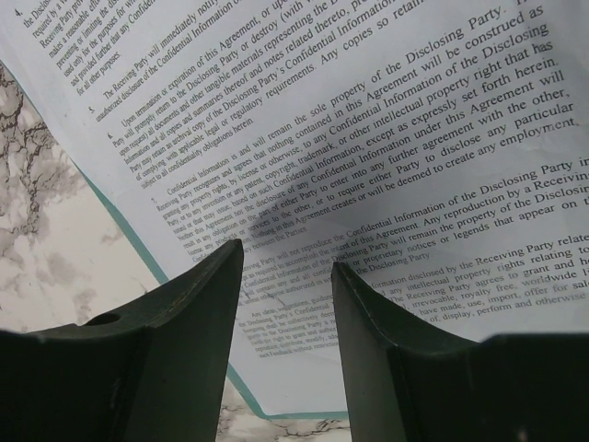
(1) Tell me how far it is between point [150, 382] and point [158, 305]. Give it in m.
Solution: Approx. 0.030 metres
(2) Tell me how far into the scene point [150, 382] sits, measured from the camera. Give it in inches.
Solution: Approx. 2.5 inches
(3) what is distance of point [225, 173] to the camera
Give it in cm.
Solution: Approx. 14.9 centimetres
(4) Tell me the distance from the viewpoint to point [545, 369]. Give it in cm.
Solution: Approx. 3.1 centimetres
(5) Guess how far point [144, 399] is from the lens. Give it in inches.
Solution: Approx. 2.4 inches
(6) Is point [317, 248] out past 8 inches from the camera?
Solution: No
